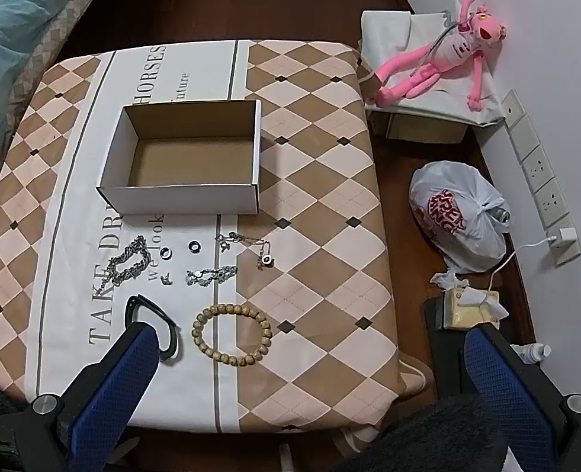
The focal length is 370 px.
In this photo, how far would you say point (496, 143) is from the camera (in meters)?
0.849

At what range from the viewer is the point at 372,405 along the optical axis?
351 millimetres

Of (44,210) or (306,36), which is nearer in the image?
(44,210)

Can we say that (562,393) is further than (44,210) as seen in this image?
Yes

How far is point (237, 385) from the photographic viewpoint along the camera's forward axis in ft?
1.167

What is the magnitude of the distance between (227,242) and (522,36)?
815mm

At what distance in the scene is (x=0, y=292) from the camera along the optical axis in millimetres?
371

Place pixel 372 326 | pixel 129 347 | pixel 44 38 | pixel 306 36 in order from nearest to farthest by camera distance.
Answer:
1. pixel 129 347
2. pixel 372 326
3. pixel 44 38
4. pixel 306 36

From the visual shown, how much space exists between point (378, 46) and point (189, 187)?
0.816 m

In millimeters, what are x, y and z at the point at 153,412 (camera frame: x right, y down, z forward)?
(-148, 189, 339)

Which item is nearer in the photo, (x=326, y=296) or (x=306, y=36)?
(x=326, y=296)

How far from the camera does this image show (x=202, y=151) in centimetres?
45.9

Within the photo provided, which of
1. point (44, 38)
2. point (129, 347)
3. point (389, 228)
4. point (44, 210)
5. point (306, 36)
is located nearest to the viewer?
point (129, 347)

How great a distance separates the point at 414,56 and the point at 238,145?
0.689 metres

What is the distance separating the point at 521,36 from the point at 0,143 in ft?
3.692

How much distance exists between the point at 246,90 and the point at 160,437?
0.725 m

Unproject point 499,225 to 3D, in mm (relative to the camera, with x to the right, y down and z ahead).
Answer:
(492, -21, 763)

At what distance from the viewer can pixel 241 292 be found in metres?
0.395

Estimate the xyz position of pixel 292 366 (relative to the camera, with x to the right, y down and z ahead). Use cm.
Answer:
(0.1, 13.7, 36.5)

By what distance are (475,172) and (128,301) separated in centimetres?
80.7

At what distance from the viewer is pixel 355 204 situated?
1.441 feet

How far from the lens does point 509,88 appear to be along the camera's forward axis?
0.743 meters

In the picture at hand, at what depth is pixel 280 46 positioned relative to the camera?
0.550m
